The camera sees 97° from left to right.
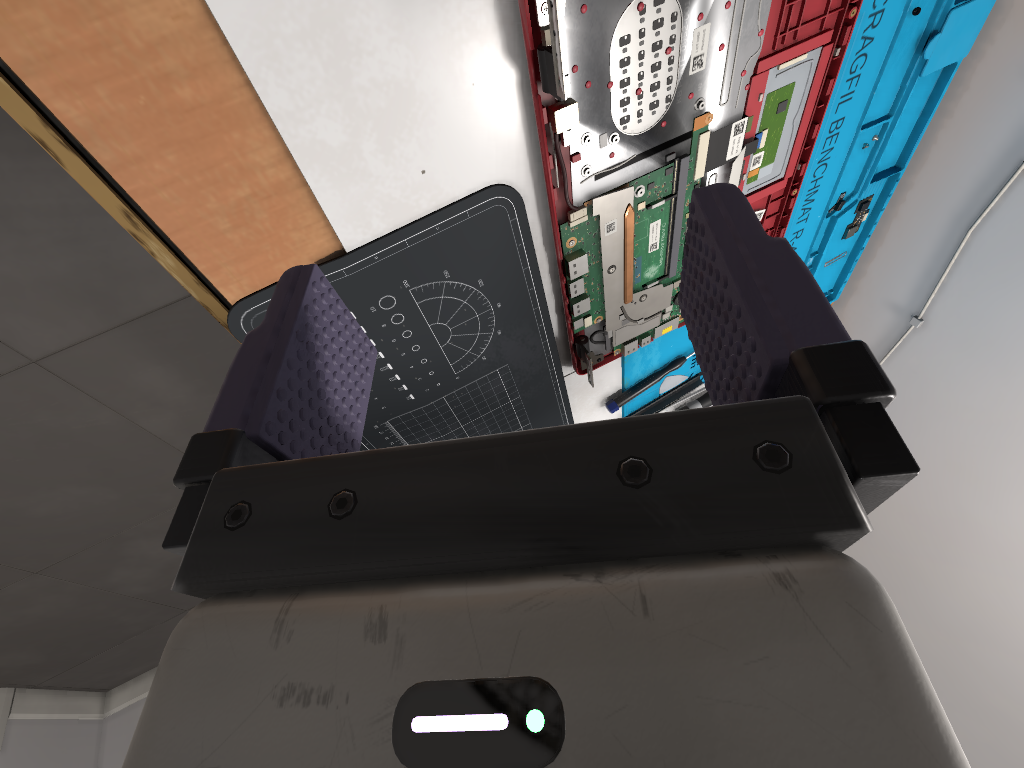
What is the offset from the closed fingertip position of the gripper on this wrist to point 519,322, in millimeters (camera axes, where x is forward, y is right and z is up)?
(225, 7, 19)

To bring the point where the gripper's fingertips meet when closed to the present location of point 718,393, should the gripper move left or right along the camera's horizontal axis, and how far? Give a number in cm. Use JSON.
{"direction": "right", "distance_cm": 5.0}

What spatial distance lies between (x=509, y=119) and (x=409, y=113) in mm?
54

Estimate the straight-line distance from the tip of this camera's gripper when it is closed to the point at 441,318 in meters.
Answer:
0.20

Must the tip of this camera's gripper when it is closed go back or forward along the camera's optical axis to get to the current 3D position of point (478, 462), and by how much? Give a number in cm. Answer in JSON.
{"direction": "back", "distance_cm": 6.0}

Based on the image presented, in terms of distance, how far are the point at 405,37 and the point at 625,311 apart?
243 mm

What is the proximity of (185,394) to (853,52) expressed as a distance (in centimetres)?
136.5

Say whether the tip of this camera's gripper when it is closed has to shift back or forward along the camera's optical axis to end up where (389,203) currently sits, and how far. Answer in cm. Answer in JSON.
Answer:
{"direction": "forward", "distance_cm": 12.1}

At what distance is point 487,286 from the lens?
1.035 ft

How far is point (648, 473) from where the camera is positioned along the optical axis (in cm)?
6.2

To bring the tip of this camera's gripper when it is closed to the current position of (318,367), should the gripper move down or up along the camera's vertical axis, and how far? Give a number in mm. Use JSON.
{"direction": "down", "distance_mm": 24}

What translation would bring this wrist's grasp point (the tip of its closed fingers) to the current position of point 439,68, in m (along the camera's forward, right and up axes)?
(0.086, -0.033, 0.119)

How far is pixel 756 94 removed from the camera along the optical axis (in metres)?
0.29

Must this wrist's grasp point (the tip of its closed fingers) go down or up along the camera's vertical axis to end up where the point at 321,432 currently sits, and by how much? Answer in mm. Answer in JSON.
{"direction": "down", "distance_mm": 40}

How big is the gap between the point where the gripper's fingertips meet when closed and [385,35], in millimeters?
150

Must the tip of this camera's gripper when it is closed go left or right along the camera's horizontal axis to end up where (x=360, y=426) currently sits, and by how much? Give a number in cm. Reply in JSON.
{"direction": "left", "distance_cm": 4.2}

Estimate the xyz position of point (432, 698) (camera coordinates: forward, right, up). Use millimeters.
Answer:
(51, -9, -35)

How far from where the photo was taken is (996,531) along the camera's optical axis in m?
0.52

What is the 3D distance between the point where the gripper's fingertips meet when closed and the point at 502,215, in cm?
17.0

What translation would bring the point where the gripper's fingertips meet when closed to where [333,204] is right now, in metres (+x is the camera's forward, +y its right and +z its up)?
(0.109, -0.092, 0.065)
